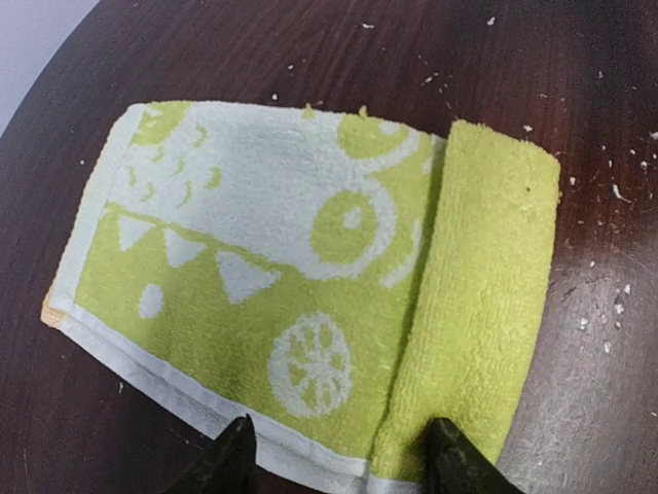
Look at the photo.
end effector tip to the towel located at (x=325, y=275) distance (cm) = 5
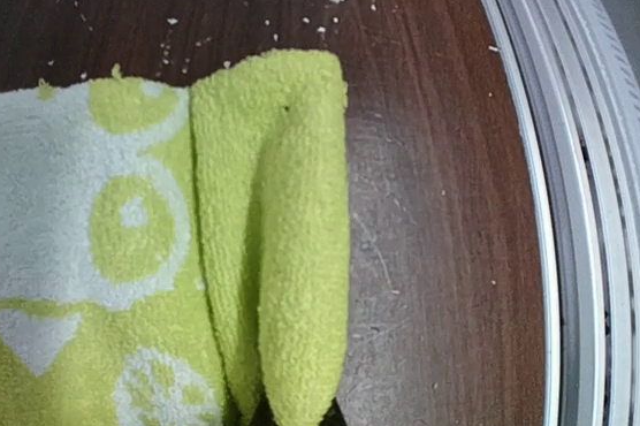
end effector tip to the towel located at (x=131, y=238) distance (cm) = 6
